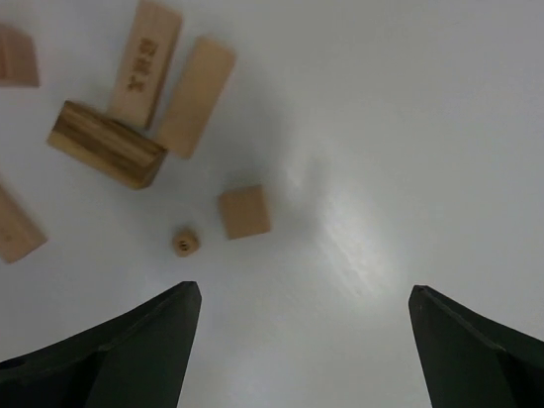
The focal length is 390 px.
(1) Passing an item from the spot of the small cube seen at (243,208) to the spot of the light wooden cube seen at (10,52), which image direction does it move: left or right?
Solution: left
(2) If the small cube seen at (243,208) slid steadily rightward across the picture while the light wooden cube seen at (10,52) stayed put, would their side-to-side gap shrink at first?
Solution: no
